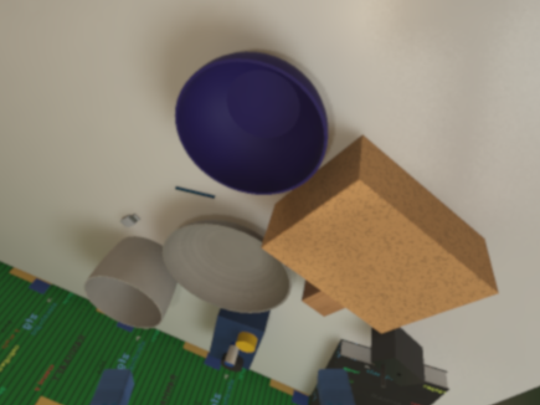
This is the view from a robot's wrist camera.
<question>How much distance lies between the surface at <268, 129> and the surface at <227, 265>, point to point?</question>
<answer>Approximately 249 mm.</answer>
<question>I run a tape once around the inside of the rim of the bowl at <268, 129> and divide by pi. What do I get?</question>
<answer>Approximately 136 mm.</answer>
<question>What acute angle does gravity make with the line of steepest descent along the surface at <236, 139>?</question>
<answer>Approximately 49°.</answer>
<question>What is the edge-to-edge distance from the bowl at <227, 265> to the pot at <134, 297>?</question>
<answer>Approximately 13 mm.</answer>
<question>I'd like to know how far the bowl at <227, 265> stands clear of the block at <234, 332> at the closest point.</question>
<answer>Approximately 15 mm.</answer>
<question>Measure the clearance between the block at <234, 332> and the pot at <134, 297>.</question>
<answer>Approximately 74 mm.</answer>
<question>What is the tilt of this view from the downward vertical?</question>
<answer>Approximately 44°.</answer>
